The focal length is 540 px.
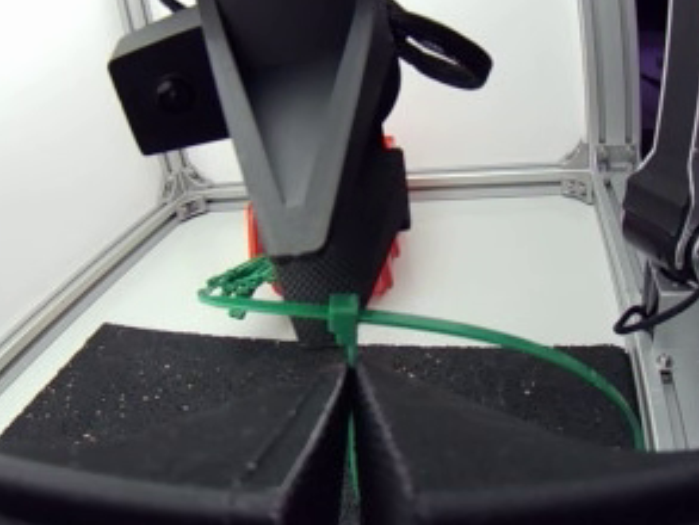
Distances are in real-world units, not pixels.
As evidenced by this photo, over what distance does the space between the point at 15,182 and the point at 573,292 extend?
0.706m

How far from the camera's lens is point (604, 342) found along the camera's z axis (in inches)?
18.12

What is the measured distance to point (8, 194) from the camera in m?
0.617

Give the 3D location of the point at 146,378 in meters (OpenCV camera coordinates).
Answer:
(-0.208, 0.122, 0.524)

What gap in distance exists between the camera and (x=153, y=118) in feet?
0.602

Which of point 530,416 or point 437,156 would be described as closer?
point 530,416

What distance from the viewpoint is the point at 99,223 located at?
78.5 centimetres

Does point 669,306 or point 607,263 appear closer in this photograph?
point 669,306

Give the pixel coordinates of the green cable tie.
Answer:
(492, 335)

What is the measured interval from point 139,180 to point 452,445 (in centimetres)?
91.2

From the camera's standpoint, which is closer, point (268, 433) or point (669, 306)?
point (268, 433)

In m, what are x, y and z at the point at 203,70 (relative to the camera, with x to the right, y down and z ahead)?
(-0.051, -0.066, 0.174)

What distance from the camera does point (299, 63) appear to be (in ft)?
0.431

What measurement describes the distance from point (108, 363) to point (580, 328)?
49.8 centimetres

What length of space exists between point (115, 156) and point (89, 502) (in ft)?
2.872

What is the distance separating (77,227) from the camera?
74.1 cm

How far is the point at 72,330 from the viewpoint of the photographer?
655 mm

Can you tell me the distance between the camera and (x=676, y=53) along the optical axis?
0.300 meters
